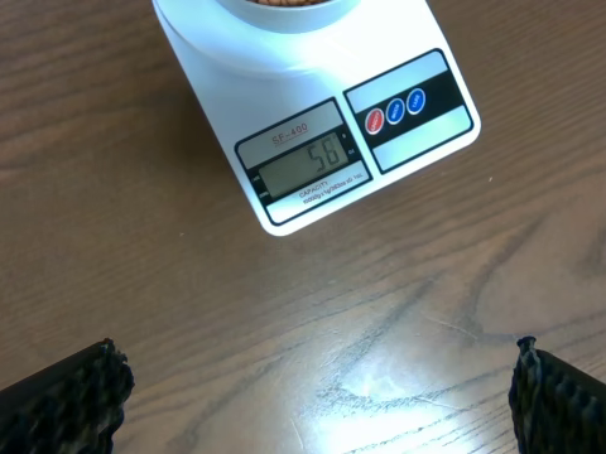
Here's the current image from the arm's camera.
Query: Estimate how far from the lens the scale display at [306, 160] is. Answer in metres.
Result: Looks like 0.247 m.
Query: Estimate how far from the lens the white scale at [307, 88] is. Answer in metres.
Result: Looks like 0.245 m.
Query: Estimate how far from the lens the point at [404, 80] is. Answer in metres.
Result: Looks like 0.248 m.
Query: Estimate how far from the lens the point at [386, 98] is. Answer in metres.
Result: Looks like 0.248 m.
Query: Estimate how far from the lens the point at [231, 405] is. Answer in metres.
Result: Looks like 0.257 m.
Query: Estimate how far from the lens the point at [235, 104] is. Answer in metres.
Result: Looks like 0.244 m.
